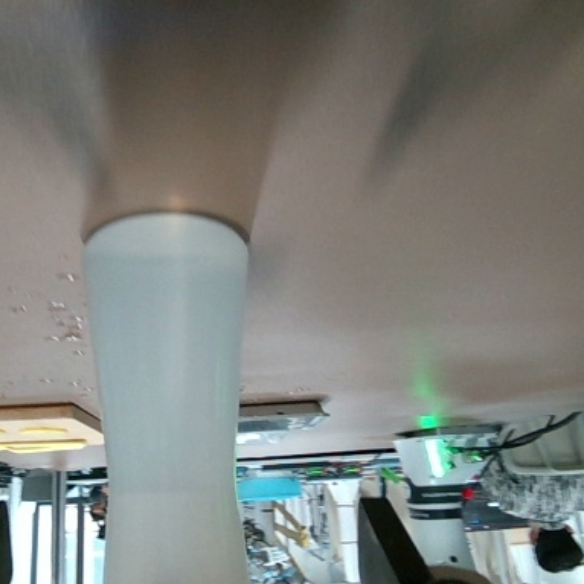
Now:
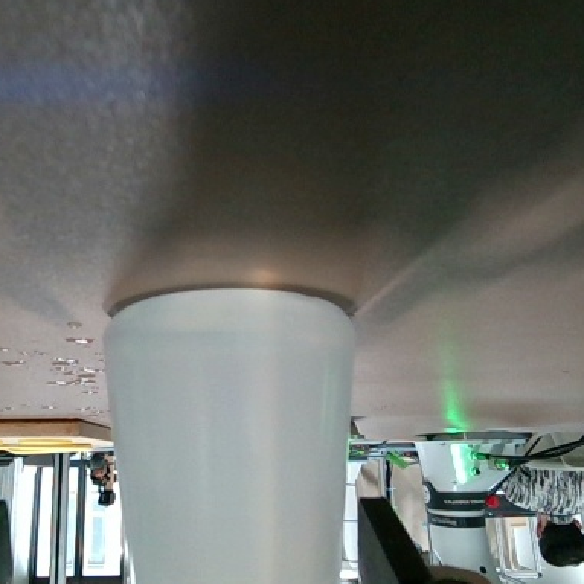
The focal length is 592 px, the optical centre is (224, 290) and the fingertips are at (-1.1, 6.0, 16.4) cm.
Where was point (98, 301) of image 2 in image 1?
[76, 228]
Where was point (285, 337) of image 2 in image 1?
[200, 259]
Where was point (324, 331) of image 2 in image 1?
[226, 254]
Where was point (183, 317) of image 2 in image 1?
[132, 242]
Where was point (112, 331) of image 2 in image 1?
[86, 260]
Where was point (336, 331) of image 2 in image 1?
[235, 254]
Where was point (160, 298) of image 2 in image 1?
[116, 224]
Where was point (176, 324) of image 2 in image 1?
[126, 247]
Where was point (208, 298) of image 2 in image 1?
[149, 223]
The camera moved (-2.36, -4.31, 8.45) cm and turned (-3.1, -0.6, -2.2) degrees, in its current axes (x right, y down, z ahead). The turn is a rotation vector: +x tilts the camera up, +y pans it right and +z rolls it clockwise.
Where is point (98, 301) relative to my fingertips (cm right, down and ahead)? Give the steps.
Match in image 1: (76, 228)
Lens distortion: small
With the camera's turn undone = (76, 228) rotated by (3.1, 0.6, 2.2) degrees = (85, 190)
Disparity in y = 190 - 301 = -111 px
Pixels from centre = 190 - 290 = -100 px
Depth = (focal length * move down - pixels from centre * move ahead) / disparity = (592 * (-4.31) - (-100) * 8.45) / (-111) = (-2551.52 - (-845)) / (-111) = -1706.52 / (-111) = 15.4 cm
Right of the camera = (x - centre x) * depth / focal length = (98 - 224) * 15.4 / 592 = -3.3 cm
Down from the camera = (y - centre y) * depth / focal length = (301 - 290) * 15.4 / 592 = 0.3 cm
Offset = (right, down, depth) - fingertips = (-3.3, 0.3, 15.4) - (-1.1, 6.0, 16.4) = (-2.2, -5.7, -1.0) cm
Between the fingers? no
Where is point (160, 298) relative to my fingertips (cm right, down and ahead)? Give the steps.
Match in image 1: (116, 224)
Lens distortion: small
With the camera's turn undone = (116, 224) rotated by (3.1, 0.6, 2.2) degrees = (125, 187)
Disparity in y = 187 - 298 = -111 px
Pixels from centre = 187 - 290 = -103 px
Depth = (focal length * move down - pixels from centre * move ahead) / disparity = (592 * (-4.31) - (-103) * 8.45) / (-111) = (-2551.52 - (-870.35)) / (-111) = -1681.17 / (-111) = 15.1 cm
Right of the camera = (x - centre x) * depth / focal length = (160 - 224) * 15.1 / 592 = -1.6 cm
Down from the camera = (y - centre y) * depth / focal length = (298 - 290) * 15.1 / 592 = 0.2 cm
Offset = (right, down, depth) - fingertips = (-1.6, 0.2, 15.1) - (-1.1, 6.0, 16.4) = (-0.5, -5.8, -1.3) cm
Between the fingers? no
